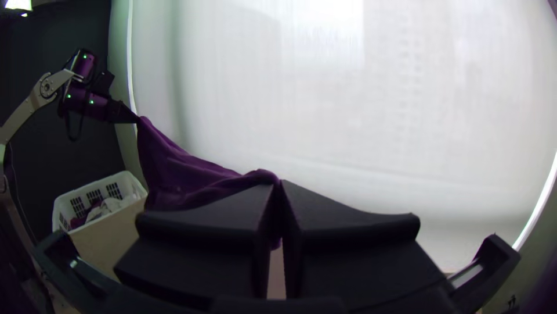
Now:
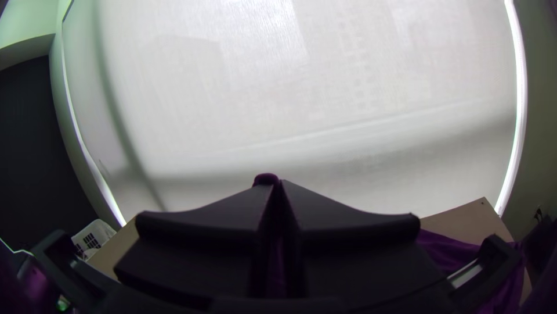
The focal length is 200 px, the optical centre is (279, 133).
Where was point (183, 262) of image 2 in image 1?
on the gripper
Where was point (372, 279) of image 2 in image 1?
on the gripper
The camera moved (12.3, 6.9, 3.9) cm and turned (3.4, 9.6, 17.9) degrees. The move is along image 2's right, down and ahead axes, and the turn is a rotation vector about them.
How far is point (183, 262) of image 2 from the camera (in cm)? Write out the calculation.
In image 1: it moves with the camera, so can't triangulate
Depth by eye: about 3.3 cm
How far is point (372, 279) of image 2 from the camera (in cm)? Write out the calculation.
In image 1: it moves with the camera, so can't triangulate
Depth by eye: about 2.9 cm
